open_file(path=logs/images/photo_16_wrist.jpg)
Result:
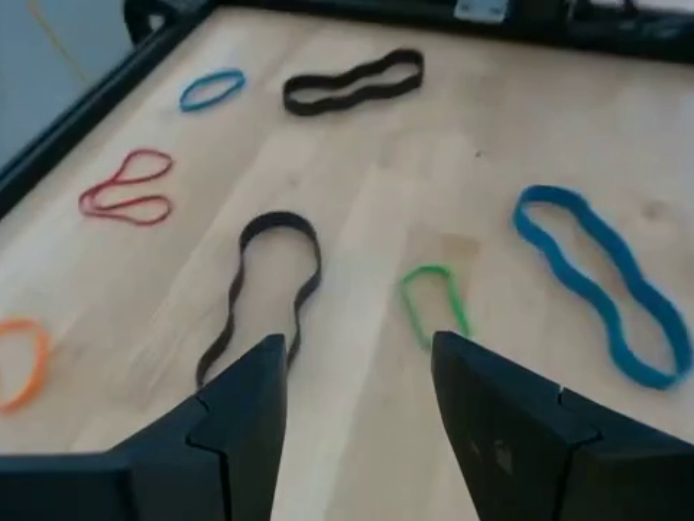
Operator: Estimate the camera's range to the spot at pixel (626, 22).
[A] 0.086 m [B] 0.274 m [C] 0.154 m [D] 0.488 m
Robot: D
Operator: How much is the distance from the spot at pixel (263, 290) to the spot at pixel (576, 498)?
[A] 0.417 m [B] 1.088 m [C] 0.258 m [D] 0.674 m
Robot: C
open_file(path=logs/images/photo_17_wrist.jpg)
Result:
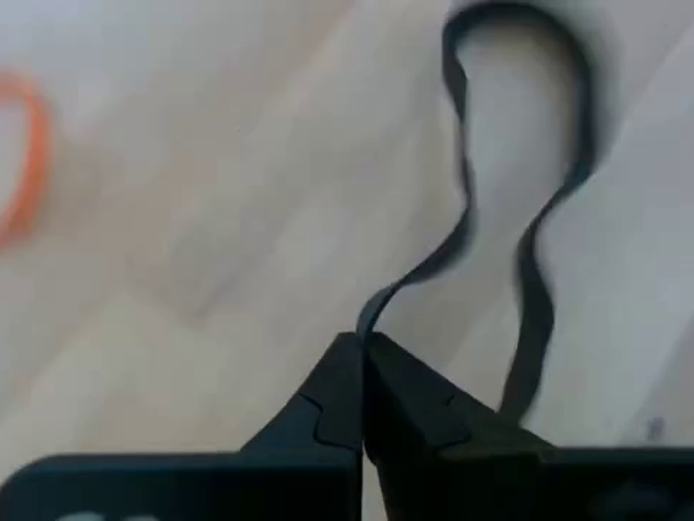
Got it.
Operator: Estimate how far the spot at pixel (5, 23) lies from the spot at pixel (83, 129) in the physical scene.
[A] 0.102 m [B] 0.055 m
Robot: B
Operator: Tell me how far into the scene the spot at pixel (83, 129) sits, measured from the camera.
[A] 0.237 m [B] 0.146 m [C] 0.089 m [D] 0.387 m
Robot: B
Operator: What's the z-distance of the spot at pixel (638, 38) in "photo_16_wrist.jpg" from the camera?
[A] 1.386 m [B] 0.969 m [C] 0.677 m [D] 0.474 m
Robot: D
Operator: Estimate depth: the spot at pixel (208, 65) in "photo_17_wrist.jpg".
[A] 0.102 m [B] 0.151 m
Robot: B
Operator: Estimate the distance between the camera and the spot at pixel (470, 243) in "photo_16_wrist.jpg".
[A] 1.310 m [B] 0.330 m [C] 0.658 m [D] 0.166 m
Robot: B
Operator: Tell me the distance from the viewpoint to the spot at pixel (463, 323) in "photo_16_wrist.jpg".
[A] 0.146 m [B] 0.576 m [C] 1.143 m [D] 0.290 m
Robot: D
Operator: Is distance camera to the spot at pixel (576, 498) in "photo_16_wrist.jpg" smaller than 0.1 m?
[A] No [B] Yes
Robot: B
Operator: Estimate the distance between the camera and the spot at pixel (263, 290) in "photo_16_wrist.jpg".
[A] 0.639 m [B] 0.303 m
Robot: B
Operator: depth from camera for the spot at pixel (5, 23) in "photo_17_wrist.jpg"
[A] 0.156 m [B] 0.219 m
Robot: A
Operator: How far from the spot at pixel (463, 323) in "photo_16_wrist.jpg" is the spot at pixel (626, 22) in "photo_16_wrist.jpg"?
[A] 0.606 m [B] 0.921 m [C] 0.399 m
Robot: C
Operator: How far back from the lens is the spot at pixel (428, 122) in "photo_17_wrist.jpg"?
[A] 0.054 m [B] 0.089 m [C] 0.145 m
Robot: C
